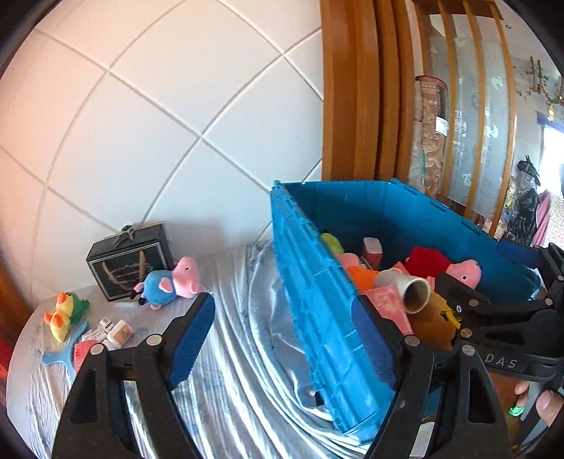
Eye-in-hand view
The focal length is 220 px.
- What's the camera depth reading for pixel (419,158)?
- The depth of pixel (419,158) is 90.2 cm.
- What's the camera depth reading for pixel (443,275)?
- The depth of pixel (443,275) is 12.7 cm.
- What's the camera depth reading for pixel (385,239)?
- The depth of pixel (385,239) is 65.7 cm.
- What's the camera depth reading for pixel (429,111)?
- The depth of pixel (429,111) is 79.6 cm.
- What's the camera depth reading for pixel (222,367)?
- The depth of pixel (222,367) is 41.0 cm.
